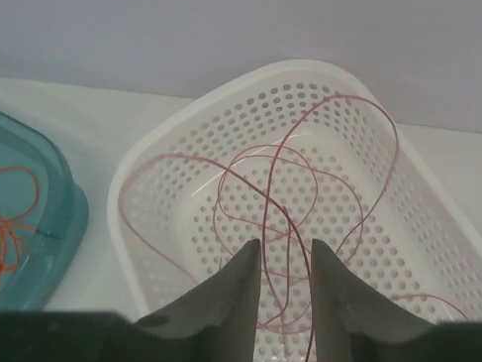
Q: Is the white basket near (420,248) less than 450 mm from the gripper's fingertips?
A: yes
